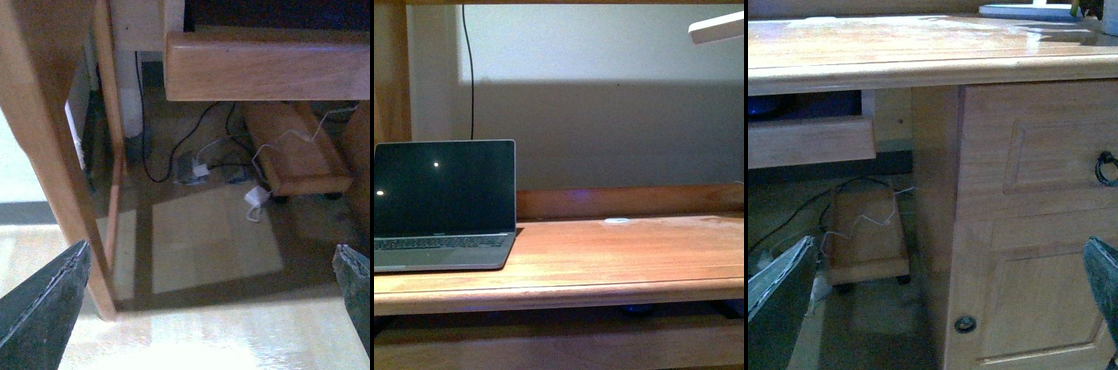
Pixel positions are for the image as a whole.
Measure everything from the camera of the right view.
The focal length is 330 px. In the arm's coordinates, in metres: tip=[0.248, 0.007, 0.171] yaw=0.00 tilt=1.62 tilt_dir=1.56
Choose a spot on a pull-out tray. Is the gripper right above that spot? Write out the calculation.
Pull-out tray: pixel (764, 144)
Where the gripper would land: (946, 252)
Offset right in the image ~ -0.170 m
Offset up in the image ~ 0.235 m
Image right, in the arm's axes = (cos(yaw), sin(yaw)) = (cos(0.00), sin(0.00)) = (1.000, 0.000)
Image up, in the arm's axes = (-sin(yaw), cos(yaw)) = (0.000, 1.000)
Move = offset right * image right + offset up * image up = -0.170 * (1.000, 0.000) + 0.235 * (0.000, 1.000) = (-0.170, 0.235) m
Target = tip + move = (0.248, 0.007) + (-0.170, 0.235) = (0.078, 0.242) m
Distance to move = sqrt((-0.170)**2 + 0.235**2) = 0.290 m
Lined up (within 0.02 m)? 0.290 >= 0.02, so no
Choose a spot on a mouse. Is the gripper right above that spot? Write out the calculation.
Mouse: pixel (764, 107)
Where the gripper would land: (946, 252)
Offset right in the image ~ -0.169 m
Offset up in the image ~ 0.252 m
Image right, in the arm's axes = (cos(yaw), sin(yaw)) = (cos(0.00), sin(0.00)) = (1.000, 0.000)
Image up, in the arm's axes = (-sin(yaw), cos(yaw)) = (0.000, 1.000)
Move = offset right * image right + offset up * image up = -0.169 * (1.000, 0.000) + 0.252 * (0.000, 1.000) = (-0.169, 0.252) m
Target = tip + move = (0.248, 0.007) + (-0.169, 0.252) = (0.079, 0.259) m
Distance to move = sqrt((-0.169)**2 + 0.252**2) = 0.303 m
Lined up (within 0.02 m)? 0.303 >= 0.02, so no
